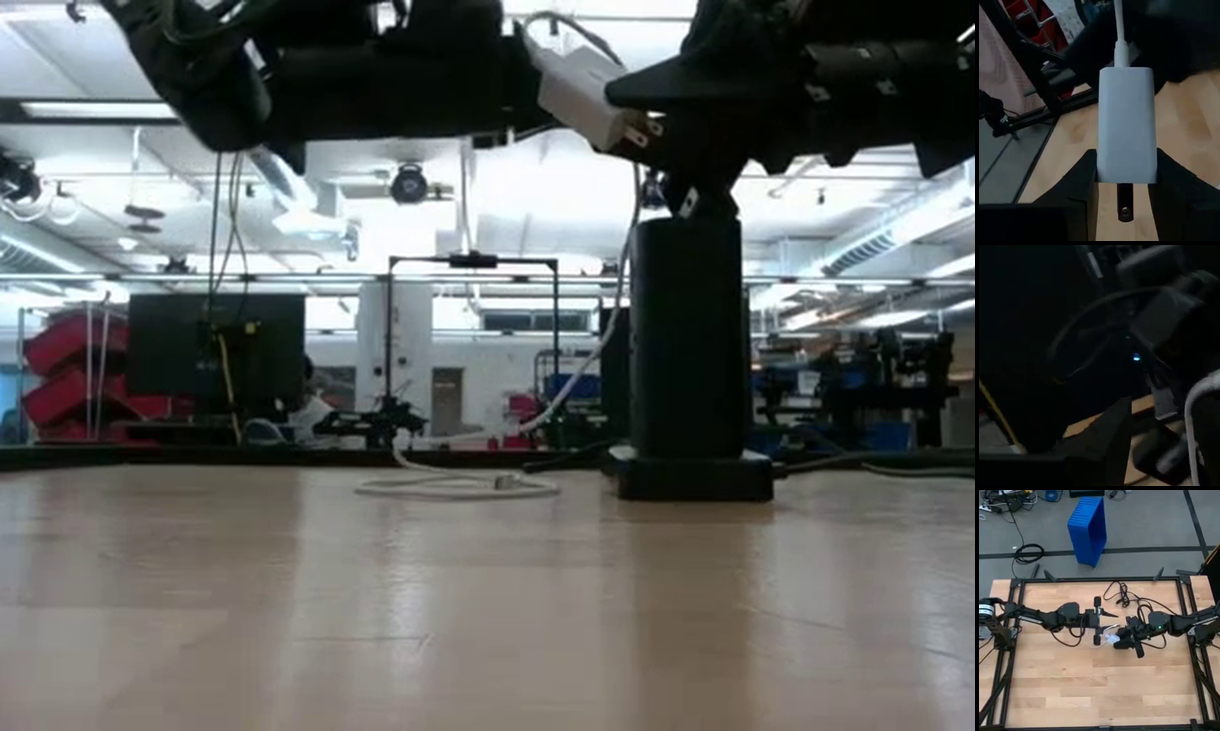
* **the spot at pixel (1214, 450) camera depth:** 73 mm
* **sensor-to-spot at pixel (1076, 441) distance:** 66 mm
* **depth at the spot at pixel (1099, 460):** 55 mm
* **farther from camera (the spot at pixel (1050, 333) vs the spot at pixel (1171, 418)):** the spot at pixel (1050, 333)
